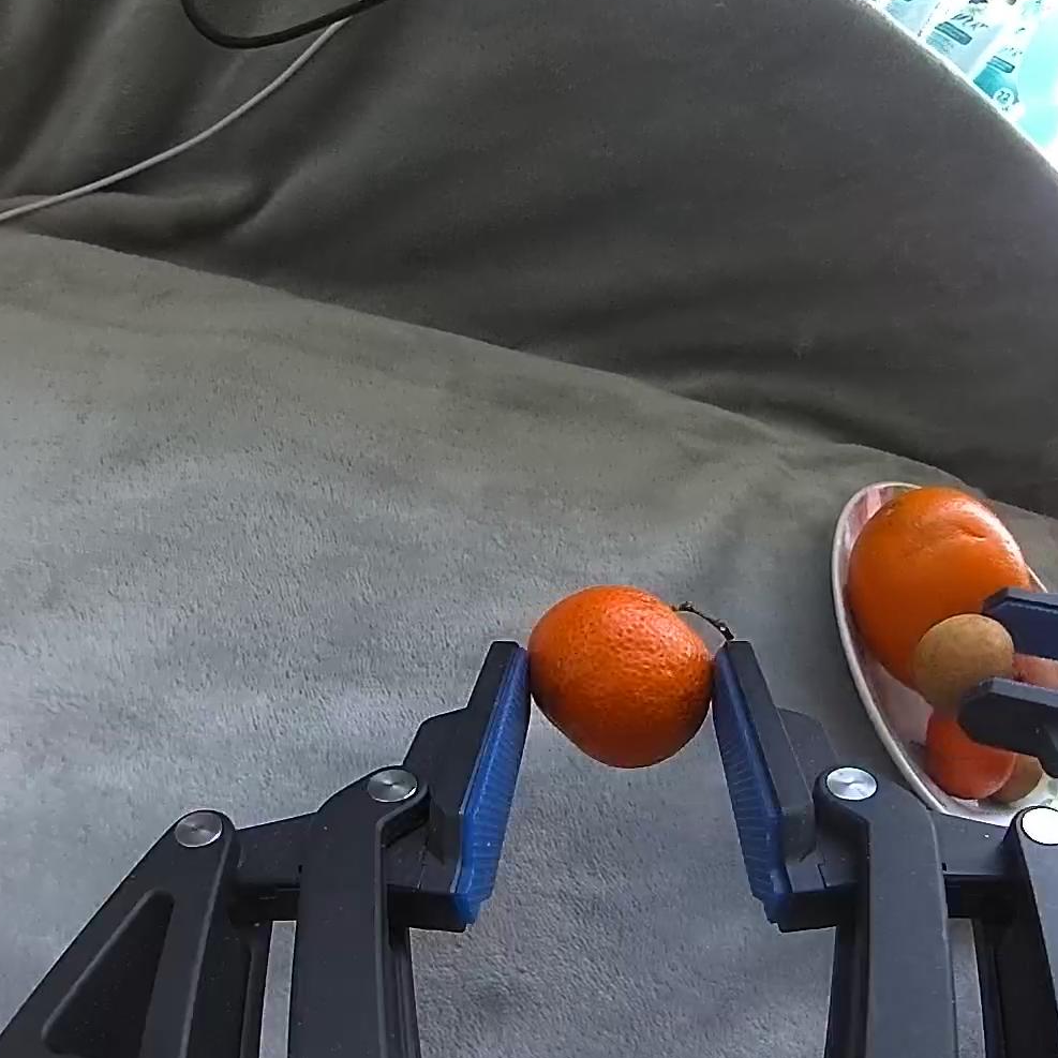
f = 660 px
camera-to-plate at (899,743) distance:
191 millimetres
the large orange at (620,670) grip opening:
35 millimetres
